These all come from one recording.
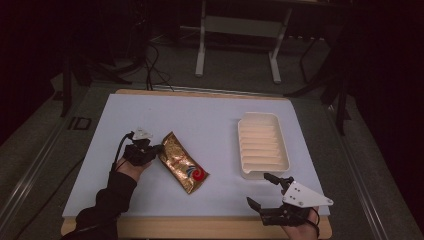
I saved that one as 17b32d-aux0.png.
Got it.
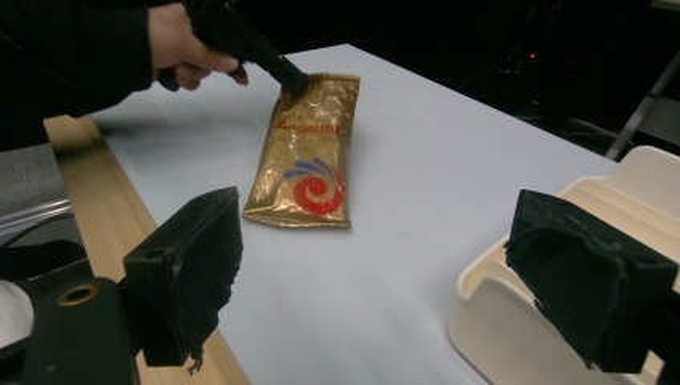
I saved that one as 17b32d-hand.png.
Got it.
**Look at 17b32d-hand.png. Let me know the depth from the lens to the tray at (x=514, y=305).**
0.171 m.

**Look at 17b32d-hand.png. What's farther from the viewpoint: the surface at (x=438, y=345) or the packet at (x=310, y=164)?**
The packet at (x=310, y=164).

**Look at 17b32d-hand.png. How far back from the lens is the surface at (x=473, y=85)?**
1.631 m.

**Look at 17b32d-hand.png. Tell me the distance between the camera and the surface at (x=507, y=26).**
1.422 m.

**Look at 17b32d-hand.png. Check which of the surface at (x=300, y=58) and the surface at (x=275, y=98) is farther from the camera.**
The surface at (x=300, y=58).

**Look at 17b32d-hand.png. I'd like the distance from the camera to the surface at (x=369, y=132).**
0.455 m.

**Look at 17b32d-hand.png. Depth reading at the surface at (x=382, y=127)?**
0.468 m.

